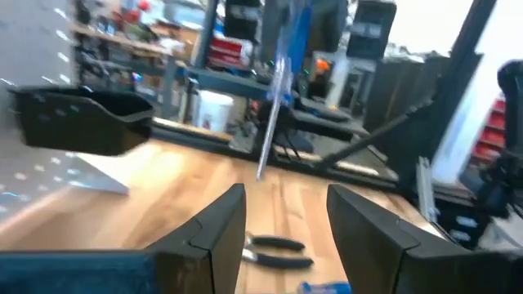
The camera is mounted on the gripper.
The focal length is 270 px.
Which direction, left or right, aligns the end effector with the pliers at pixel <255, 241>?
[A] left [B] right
[A]

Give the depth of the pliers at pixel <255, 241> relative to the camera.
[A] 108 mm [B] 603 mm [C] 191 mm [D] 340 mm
[D]

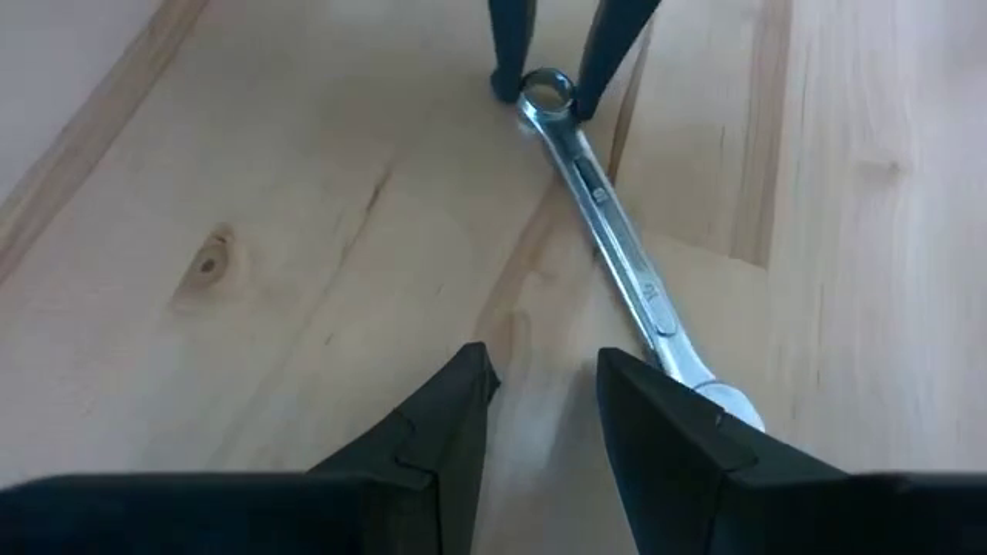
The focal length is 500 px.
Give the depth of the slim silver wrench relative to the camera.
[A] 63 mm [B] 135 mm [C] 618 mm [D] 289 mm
[B]

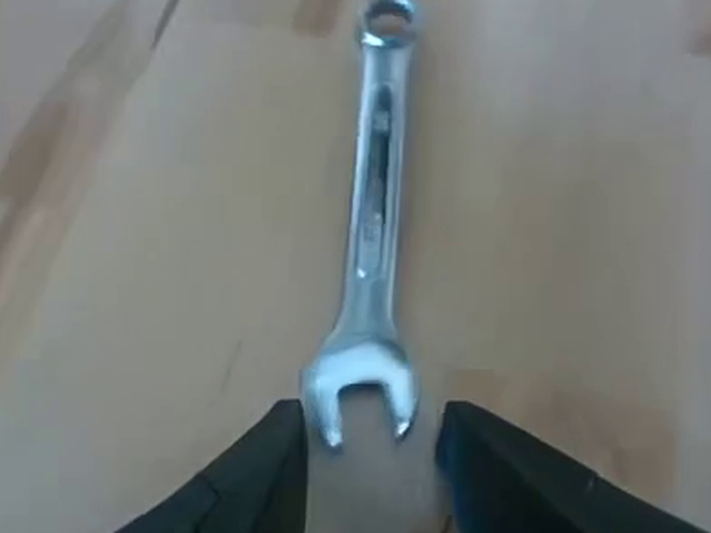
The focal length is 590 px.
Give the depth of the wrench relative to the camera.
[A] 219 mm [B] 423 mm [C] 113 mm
[C]

